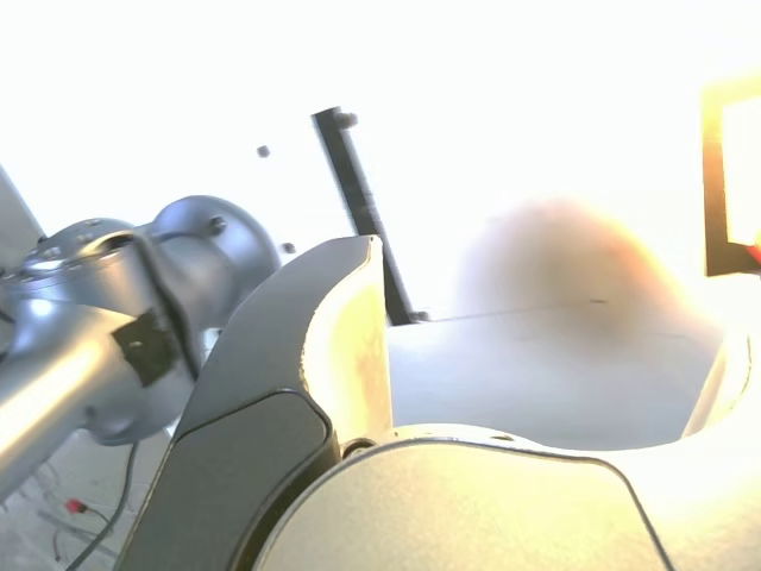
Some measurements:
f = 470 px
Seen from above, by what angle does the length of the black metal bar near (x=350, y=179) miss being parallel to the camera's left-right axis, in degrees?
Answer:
70°
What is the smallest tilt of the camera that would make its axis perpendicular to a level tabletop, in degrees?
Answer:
32°
